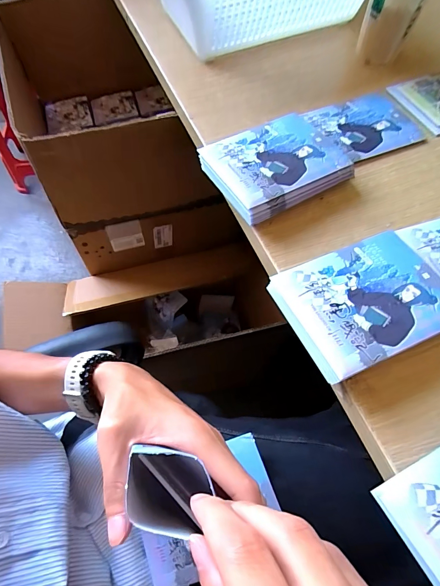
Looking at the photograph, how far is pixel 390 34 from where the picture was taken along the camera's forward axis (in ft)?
1.607

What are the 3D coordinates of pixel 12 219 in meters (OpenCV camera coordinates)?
(-0.928, -0.322, 1.384)

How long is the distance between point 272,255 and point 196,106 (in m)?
0.275

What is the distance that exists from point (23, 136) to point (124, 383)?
1.514 feet

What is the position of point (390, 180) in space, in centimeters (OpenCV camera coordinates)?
(19.6, -12.8, 41.7)

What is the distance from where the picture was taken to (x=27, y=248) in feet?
4.163

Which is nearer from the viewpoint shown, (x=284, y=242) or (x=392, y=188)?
(x=284, y=242)

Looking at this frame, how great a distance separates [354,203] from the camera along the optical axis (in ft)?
1.307

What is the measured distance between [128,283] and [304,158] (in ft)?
1.697

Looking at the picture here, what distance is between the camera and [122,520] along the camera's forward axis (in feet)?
0.547

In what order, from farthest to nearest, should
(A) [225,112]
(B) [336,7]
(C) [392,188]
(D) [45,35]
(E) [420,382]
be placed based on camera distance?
(D) [45,35] > (B) [336,7] > (A) [225,112] > (C) [392,188] > (E) [420,382]

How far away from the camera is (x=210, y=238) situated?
2.684 feet

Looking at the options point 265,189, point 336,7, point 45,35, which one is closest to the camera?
point 265,189

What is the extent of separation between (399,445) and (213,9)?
21.61 inches

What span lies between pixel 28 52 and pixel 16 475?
1.033 meters

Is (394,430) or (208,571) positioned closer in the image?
(208,571)

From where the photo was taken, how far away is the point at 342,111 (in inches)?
18.20

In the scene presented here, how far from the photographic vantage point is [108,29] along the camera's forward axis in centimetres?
74.6

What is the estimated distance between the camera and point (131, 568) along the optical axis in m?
0.295

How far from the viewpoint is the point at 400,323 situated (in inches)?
11.60

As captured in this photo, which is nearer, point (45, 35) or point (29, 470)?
point (29, 470)

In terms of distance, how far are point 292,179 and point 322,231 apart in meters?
0.065

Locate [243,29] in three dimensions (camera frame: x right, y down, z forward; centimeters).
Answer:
(2.9, -37.3, 50.4)
